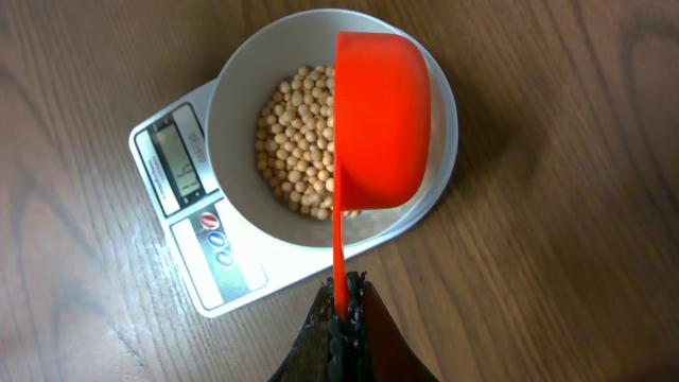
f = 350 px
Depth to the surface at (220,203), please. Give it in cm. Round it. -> Around 24 centimetres.
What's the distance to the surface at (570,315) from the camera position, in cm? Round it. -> I'd estimate 23 centimetres.
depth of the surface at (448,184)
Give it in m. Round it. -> The surface at (448,184) sits about 0.24 metres away.
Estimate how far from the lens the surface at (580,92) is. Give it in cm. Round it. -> 23 centimetres or so.
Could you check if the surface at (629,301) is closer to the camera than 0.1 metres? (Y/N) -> N
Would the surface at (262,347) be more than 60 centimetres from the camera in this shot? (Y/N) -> N
